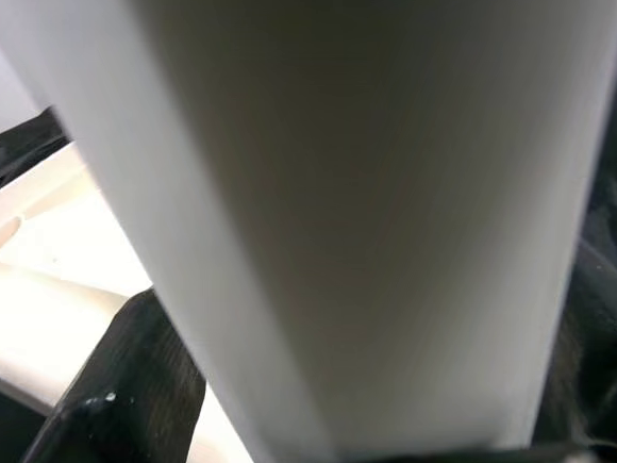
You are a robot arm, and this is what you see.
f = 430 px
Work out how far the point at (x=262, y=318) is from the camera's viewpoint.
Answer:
59 millimetres
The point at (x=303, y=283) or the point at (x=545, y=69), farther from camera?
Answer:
The point at (x=545, y=69)
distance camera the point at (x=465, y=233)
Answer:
58 millimetres
